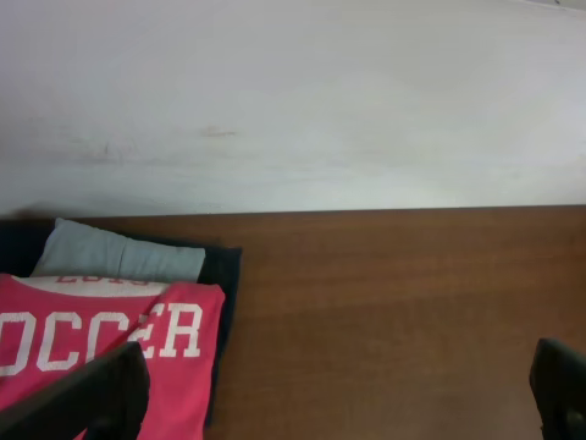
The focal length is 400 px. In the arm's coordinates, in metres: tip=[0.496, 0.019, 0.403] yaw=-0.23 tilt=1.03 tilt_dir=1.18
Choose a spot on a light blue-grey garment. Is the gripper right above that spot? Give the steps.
Light blue-grey garment: pixel (86, 251)
Going straight down, the gripper lands at: (240, 438)
Error right in the image: about -0.181 m
Error up in the image: about 0.157 m
Image right, in the arm's axes = (cos(yaw), sin(yaw)) = (cos(-0.23), sin(-0.23)) = (0.974, -0.228)
Image up, in the arm's axes = (-sin(yaw), cos(yaw)) = (0.228, 0.974)
Move = error right * image right + error up * image up = -0.181 * (0.974, -0.228) + 0.157 * (0.228, 0.974) = (-0.140, 0.194) m
Goal = tip + move = (0.496, 0.019) + (-0.140, 0.194) = (0.356, 0.213) m
Distance to move = sqrt((-0.140)^2 + 0.194^2) = 0.239 m
Lined up (within 0.02 m)? 0.239 >= 0.02, so no
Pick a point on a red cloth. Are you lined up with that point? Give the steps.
Red cloth: pixel (57, 319)
Going straight down, the gripper lands at: (240, 438)
Error right in the image: about -0.174 m
Error up in the image: about 0.080 m
Image right, in the arm's axes = (cos(yaw), sin(yaw)) = (cos(-0.23), sin(-0.23)) = (0.974, -0.228)
Image up, in the arm's axes = (-sin(yaw), cos(yaw)) = (0.228, 0.974)
Move = error right * image right + error up * image up = -0.174 * (0.974, -0.228) + 0.080 * (0.228, 0.974) = (-0.151, 0.118) m
Goal = tip + move = (0.496, 0.019) + (-0.151, 0.118) = (0.345, 0.137) m
Distance to move = sqrt((-0.151)^2 + 0.118^2) = 0.192 m
Lined up (within 0.02 m)? 0.192 >= 0.02, so no
